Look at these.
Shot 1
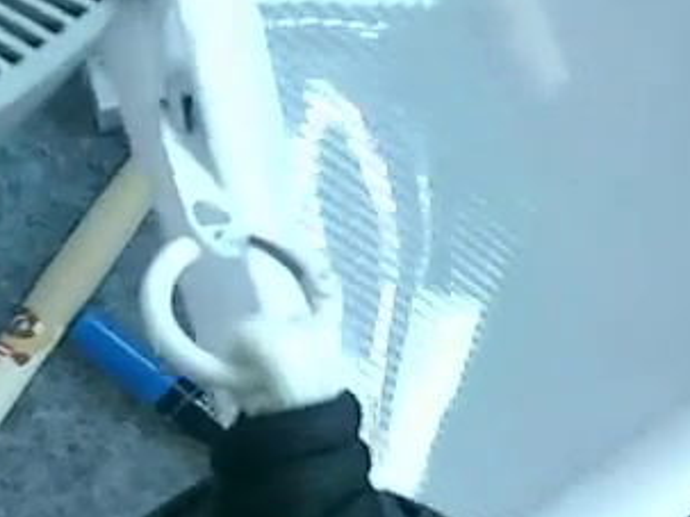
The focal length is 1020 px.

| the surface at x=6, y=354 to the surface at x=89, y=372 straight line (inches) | 0.7 |
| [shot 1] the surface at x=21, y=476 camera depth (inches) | 8.8 |
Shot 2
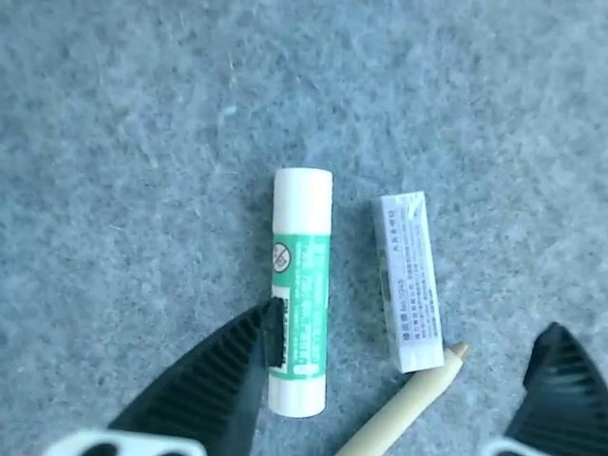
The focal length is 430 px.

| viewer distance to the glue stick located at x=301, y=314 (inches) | 5.5 |
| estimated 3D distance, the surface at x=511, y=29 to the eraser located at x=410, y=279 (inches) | 4.0 |
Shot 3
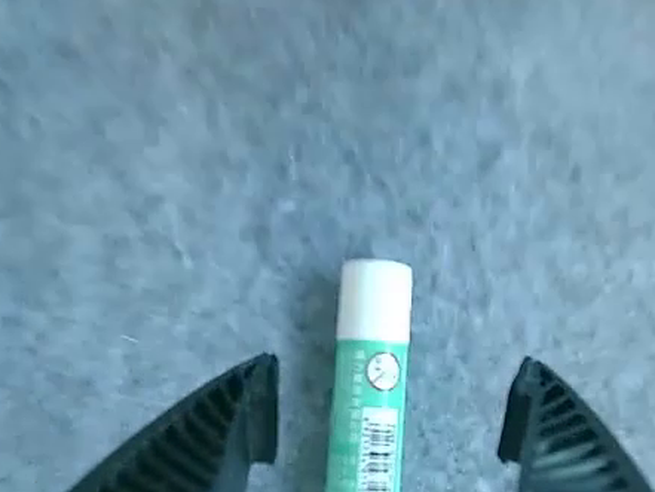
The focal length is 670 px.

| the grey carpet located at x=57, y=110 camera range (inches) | 7.9 |
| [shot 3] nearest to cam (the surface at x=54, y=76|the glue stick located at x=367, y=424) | glue stick located at x=367, y=424 |
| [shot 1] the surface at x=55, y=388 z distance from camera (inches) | 9.0 |
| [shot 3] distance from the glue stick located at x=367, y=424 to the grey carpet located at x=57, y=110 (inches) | 5.1 |
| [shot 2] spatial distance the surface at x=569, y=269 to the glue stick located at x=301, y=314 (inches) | 4.1 |
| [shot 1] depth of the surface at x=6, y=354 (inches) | 8.7 |
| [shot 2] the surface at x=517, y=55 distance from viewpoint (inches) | 6.3 |
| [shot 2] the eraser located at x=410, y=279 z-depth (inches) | 5.6 |
